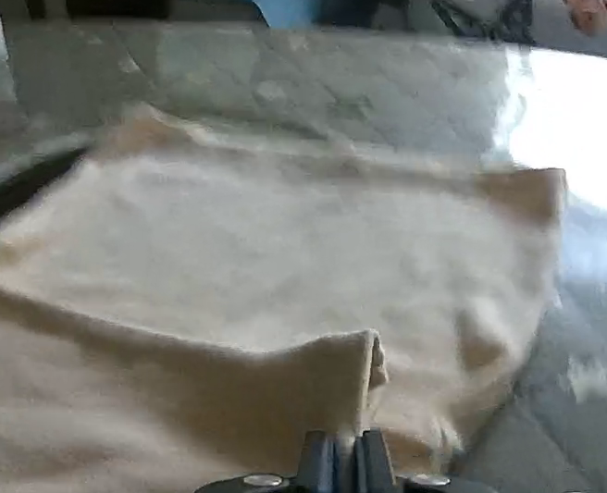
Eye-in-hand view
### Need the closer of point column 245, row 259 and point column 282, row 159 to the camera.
point column 245, row 259

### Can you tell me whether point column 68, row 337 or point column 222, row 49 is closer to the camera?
point column 68, row 337

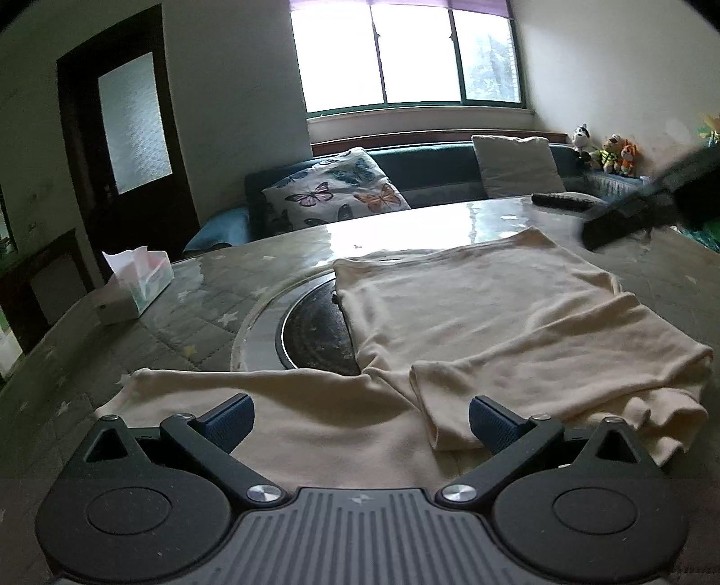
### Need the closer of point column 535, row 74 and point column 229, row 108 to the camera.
point column 229, row 108

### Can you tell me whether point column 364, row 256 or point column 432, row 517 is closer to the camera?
point column 432, row 517

